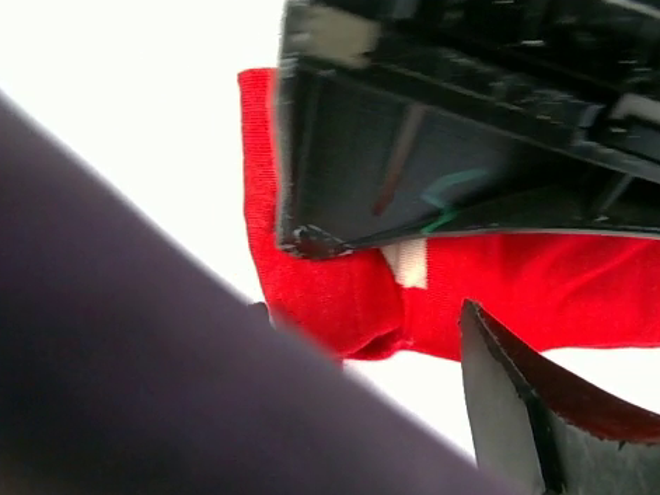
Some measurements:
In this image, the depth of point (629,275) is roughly 174 mm.
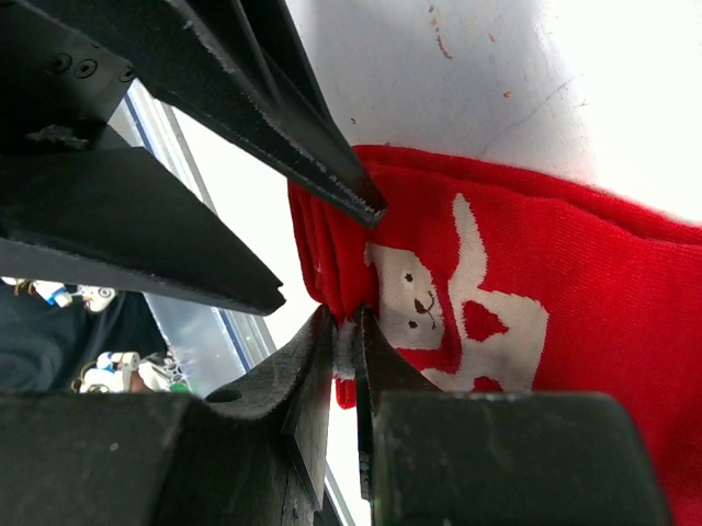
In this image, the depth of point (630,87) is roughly 78 mm.
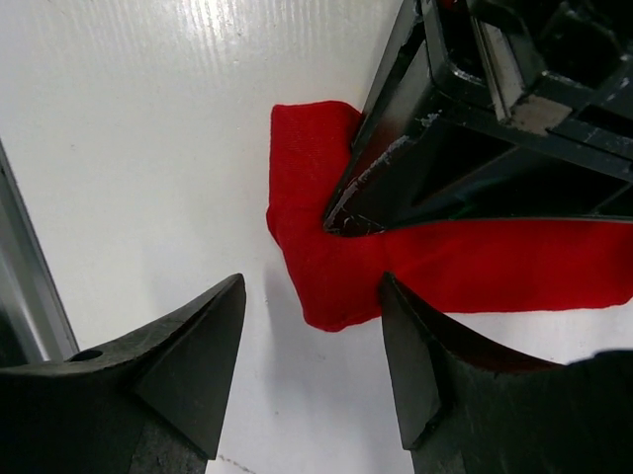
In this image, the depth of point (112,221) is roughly 170 mm.
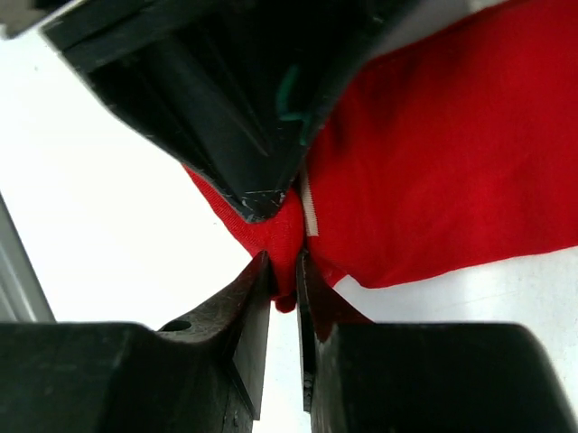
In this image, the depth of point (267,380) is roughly 193 mm.
